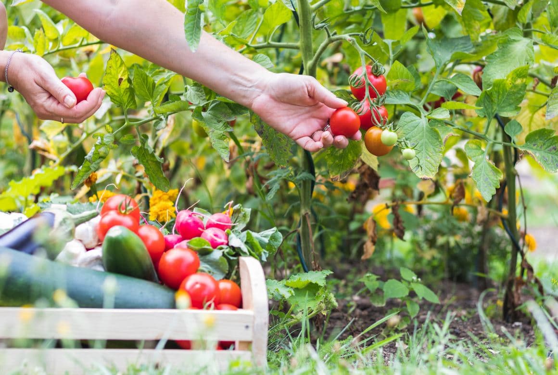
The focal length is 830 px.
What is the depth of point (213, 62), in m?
1.220
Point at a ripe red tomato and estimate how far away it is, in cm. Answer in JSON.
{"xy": [177, 266], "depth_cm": 106.0}
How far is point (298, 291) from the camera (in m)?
1.225
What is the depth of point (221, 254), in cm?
111.5
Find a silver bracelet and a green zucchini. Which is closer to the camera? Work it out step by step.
Silver bracelet: pixel (6, 70), depth ~ 124.9 cm
Green zucchini: pixel (127, 254), depth ~ 103.0 cm
Compare the depths: 103.0 < 124.9
Answer: green zucchini
